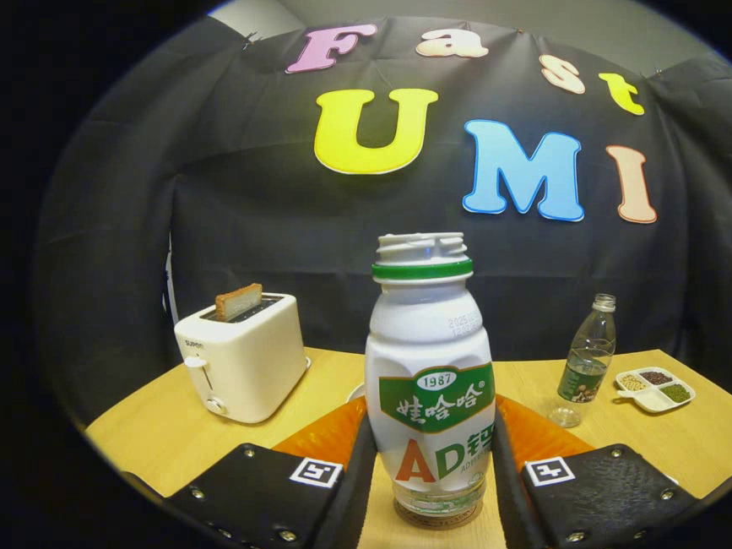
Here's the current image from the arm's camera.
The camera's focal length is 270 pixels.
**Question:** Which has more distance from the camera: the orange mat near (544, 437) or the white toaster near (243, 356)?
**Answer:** white toaster

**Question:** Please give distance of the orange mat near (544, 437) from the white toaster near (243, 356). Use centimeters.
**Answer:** 32.5

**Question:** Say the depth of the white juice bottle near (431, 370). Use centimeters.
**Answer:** 8.4

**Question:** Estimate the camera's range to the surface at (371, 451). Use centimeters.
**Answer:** 9.6

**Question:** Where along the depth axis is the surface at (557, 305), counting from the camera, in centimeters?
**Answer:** 54.3

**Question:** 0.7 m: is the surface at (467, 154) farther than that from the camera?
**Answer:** no

